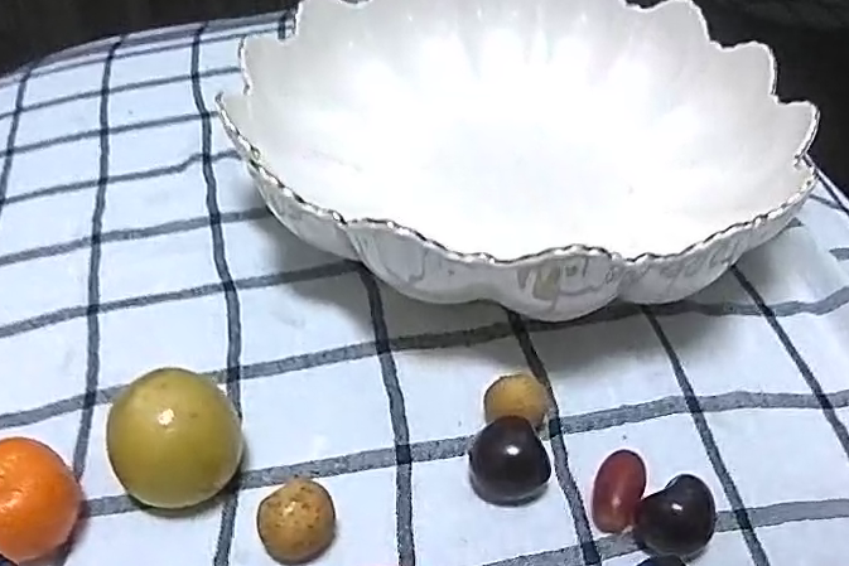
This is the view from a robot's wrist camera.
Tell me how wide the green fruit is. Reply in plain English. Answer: About 1.9 inches across.
